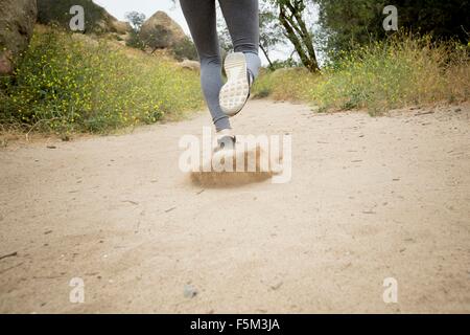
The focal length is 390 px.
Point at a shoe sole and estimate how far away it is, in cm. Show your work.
Pixel: (235, 85)
Edge pixels: (232, 115), (238, 52)
Size in pixels = √((238 - 232)² + (115 - 52)²) = 63 px
Actual size ≈ 25.0 cm
Depth = focal length × actual size / size in pixels = 390 × 25.0 / 63 = 154.8 cm
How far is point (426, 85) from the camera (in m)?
2.207
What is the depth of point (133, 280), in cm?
136.3
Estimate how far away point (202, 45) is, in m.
1.647
